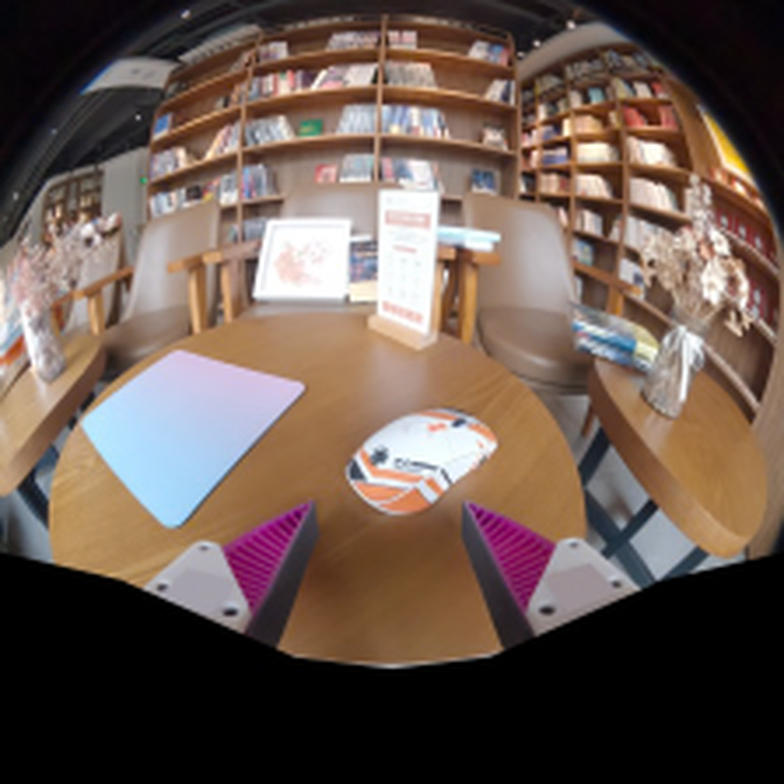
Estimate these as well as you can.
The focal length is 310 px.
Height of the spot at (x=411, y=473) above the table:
3 centimetres
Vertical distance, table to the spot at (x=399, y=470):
3 centimetres
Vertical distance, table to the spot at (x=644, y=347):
4 centimetres
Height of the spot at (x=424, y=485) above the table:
2 centimetres
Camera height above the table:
19 centimetres
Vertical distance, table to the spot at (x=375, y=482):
2 centimetres
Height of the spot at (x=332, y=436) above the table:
0 centimetres
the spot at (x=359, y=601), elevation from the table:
0 centimetres
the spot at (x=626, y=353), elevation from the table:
2 centimetres
